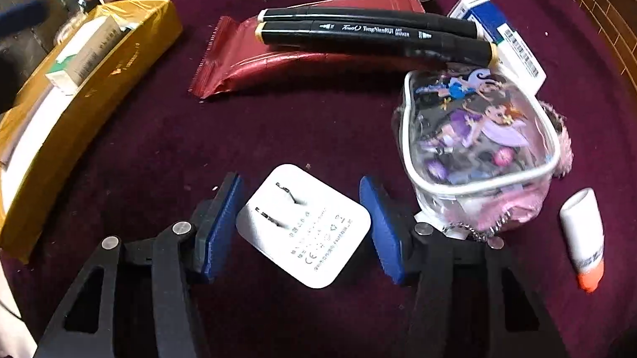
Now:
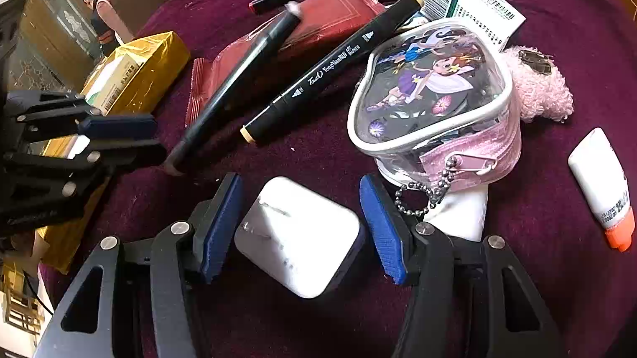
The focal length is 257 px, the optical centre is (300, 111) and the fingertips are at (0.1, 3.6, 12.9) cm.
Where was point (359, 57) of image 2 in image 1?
[388, 72]
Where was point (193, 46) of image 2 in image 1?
[187, 20]
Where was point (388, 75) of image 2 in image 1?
[434, 109]
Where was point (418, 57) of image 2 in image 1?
[465, 96]
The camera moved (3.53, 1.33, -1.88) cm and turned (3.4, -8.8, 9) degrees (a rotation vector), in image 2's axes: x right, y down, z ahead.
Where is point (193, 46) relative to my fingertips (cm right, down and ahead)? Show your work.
Match in image 1: (187, 20)
Lens distortion: too large to triangulate
Depth by eye ≈ 31.4 cm
Right of the camera ≈ -14.2 cm
Down from the camera ≈ -8.6 cm
From the fingertips = (right, down, depth) - fingertips = (-14.2, -8.6, 31.4) - (0.1, 3.6, 12.9) = (-14.3, -12.2, 18.5) cm
Between the fingers? no
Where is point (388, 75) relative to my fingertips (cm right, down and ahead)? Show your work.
Match in image 1: (434, 109)
Lens distortion: too large to triangulate
Depth by eye ≈ 11.7 cm
Right of the camera ≈ 4.2 cm
Down from the camera ≈ -1.7 cm
From the fingertips = (right, down, depth) - fingertips = (4.2, -1.7, 11.7) - (0.1, 3.6, 12.9) = (4.1, -5.3, -1.2) cm
Between the fingers? no
